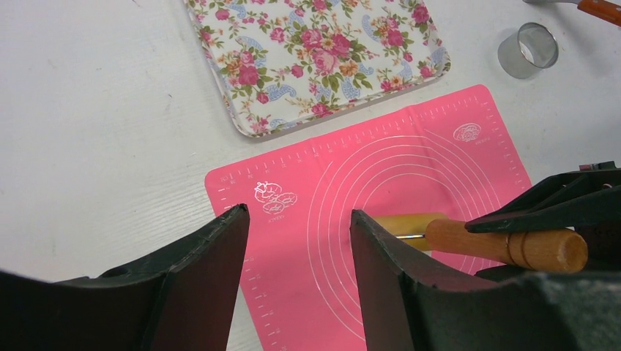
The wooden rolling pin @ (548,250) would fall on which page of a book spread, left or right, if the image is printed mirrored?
Left
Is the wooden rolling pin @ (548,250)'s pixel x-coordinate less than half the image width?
No
